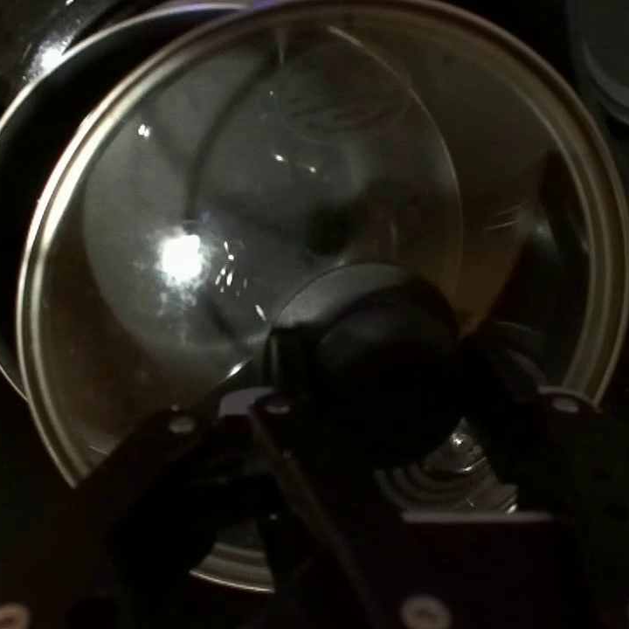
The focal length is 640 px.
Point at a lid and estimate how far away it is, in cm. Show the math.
Location: (342, 132)
Opposite edges: (26, 266), (614, 172)
Span in the image = √((614 - 26)² + (266 - 172)²) = 595 px
Real span ≈ 17.4 cm
Distance from the camera = focal length · real span / span in the image = 640 · 17.4 / 595 = 18.7 cm
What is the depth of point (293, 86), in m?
0.18
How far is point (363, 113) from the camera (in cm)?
19.0
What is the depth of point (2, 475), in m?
0.39
